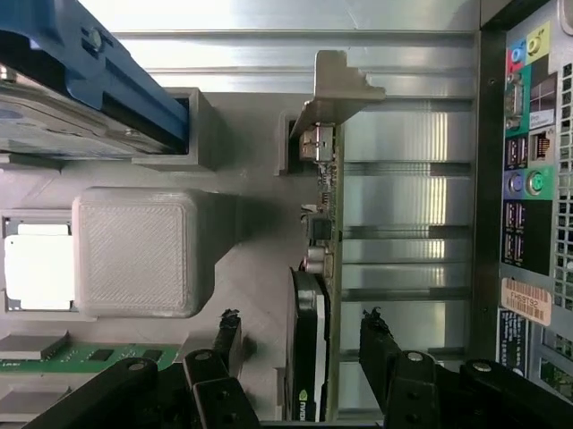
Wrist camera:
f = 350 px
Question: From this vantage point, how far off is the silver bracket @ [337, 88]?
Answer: 93 millimeters

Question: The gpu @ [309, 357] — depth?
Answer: 142 millimeters

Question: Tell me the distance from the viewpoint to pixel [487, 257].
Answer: 206 millimeters

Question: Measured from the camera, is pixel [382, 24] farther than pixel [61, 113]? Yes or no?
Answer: Yes

